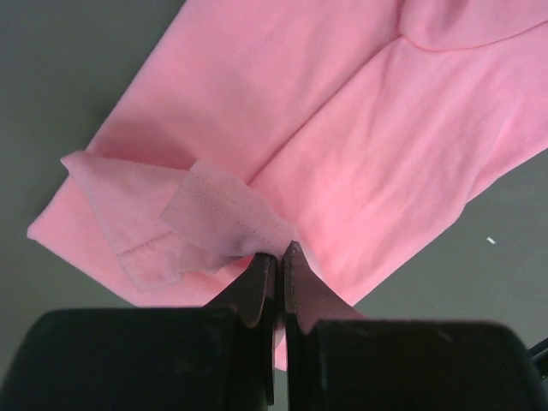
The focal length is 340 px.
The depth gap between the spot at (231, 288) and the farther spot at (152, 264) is 79 mm.
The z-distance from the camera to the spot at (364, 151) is 188 mm.
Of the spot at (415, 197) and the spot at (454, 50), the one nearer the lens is the spot at (454, 50).
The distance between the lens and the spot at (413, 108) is 179 mm.
